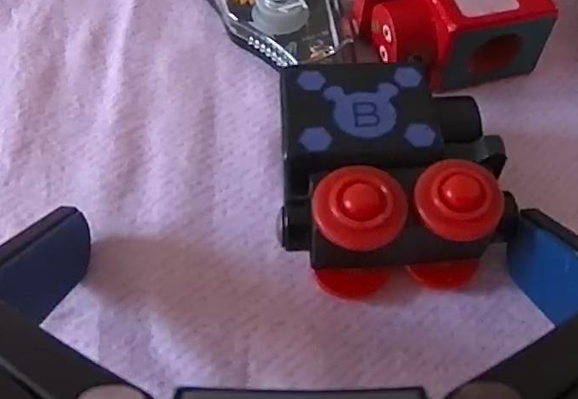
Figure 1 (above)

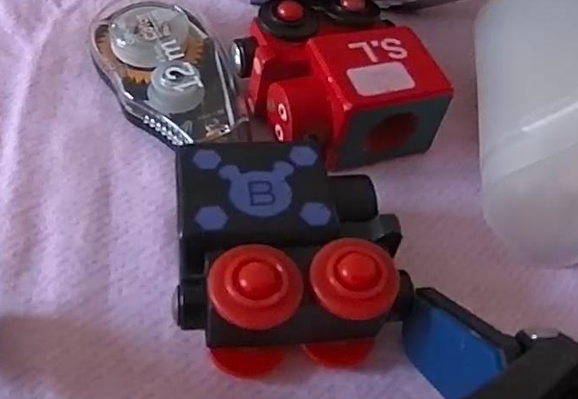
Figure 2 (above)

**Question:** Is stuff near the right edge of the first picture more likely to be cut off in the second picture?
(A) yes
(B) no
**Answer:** B

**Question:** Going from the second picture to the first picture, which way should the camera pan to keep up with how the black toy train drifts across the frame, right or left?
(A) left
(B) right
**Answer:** B

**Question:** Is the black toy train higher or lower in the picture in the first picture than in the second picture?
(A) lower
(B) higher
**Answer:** B

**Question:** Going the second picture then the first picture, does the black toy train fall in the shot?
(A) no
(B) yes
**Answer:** A

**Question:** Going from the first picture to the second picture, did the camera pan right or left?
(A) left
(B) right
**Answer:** B

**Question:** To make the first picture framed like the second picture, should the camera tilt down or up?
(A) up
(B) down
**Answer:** A

